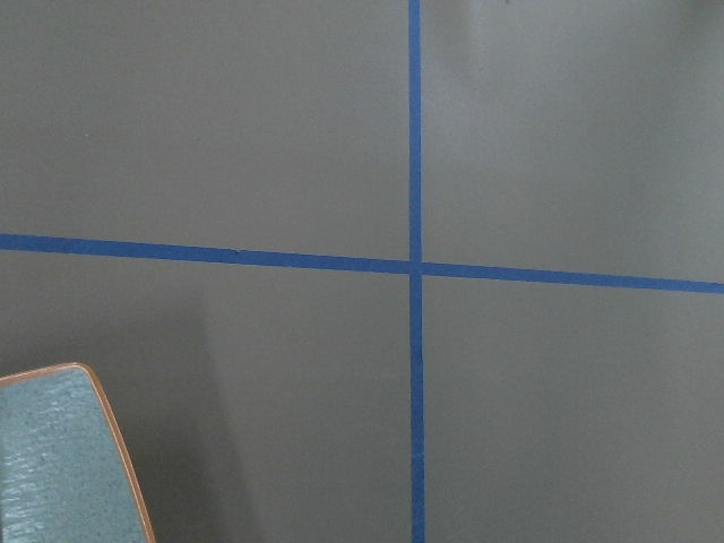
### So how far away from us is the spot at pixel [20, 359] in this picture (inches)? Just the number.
12.6

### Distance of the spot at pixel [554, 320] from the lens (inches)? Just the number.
17.0

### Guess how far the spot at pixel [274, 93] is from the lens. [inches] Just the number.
15.4

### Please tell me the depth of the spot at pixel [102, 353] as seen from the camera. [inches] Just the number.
13.1

